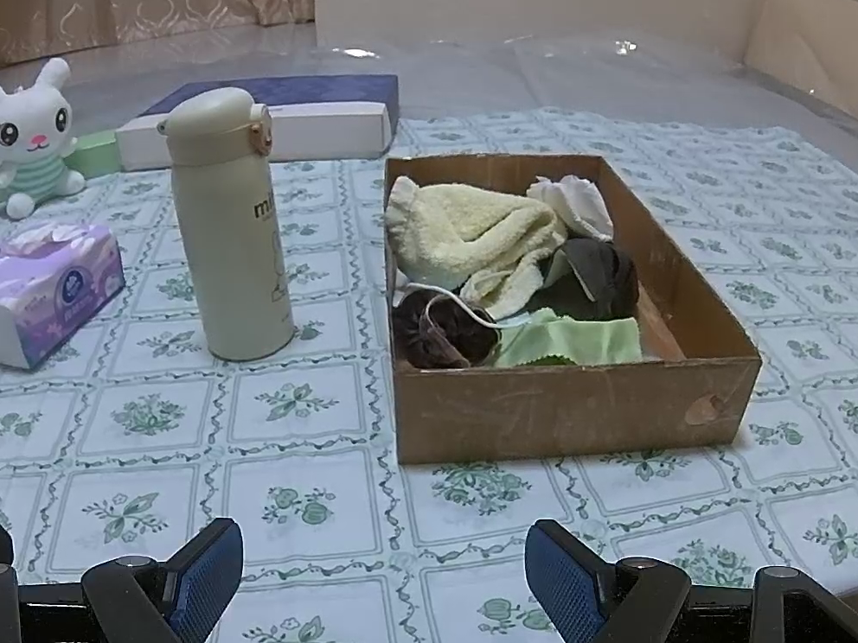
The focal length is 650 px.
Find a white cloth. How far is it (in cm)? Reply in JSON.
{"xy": [576, 198], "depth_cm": 46.5}
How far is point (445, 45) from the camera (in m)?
1.425
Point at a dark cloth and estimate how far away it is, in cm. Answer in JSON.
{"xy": [598, 276], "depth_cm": 40.4}
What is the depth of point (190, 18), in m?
2.006
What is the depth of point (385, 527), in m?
0.332
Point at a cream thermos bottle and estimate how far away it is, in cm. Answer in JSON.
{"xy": [234, 229], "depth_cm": 40.2}
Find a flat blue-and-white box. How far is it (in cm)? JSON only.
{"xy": [329, 129], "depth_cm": 75.2}
